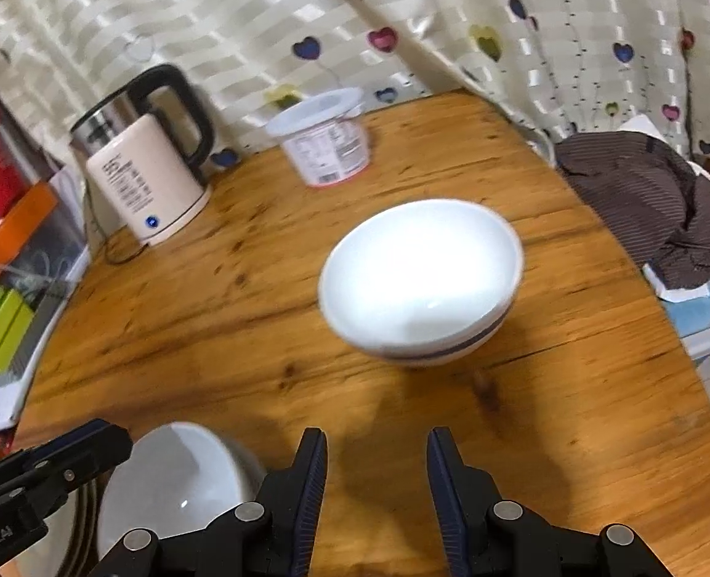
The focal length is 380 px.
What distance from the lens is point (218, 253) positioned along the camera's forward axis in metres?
0.418

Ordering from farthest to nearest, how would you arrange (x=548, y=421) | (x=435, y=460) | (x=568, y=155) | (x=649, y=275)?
(x=568, y=155) → (x=649, y=275) → (x=548, y=421) → (x=435, y=460)

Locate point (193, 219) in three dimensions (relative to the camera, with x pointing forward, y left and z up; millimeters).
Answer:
(525, 240, 108)

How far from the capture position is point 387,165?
42.2 centimetres

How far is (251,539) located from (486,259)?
19.1 centimetres

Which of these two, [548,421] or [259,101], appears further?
[259,101]

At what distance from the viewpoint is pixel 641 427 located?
5.80 inches

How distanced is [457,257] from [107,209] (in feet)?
2.390

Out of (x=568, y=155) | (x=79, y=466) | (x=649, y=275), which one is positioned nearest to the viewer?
(x=79, y=466)

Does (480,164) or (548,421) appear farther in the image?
(480,164)

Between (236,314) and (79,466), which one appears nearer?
(79,466)

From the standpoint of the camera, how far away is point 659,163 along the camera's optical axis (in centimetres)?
47.8

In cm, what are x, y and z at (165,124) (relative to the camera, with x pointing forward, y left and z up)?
(47.1, 27.7, 24.9)

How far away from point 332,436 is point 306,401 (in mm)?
33

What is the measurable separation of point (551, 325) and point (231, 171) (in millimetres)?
570

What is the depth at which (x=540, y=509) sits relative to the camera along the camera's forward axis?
0.143 meters

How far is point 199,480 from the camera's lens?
0.172 meters

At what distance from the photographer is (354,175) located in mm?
425

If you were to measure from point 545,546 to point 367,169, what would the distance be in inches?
16.61

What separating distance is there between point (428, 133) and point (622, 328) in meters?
0.354

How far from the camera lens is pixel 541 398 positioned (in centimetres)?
18.3

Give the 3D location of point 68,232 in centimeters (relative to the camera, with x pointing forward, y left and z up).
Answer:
(71.1, 68.5, 16.1)

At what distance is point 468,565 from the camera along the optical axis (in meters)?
0.059
